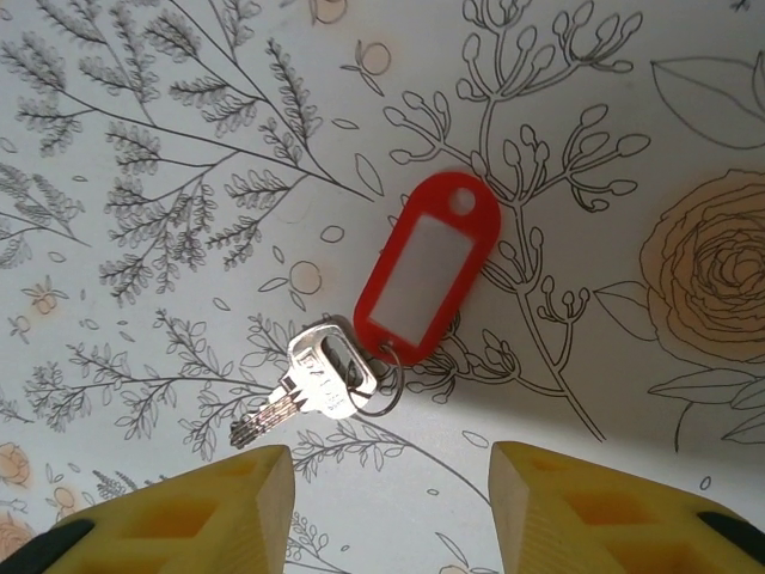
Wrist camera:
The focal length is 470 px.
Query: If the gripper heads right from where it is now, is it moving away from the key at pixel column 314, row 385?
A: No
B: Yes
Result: B: Yes
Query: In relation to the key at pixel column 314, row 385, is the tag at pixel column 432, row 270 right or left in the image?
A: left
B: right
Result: B: right
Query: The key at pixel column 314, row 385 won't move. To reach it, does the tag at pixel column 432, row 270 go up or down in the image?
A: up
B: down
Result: B: down
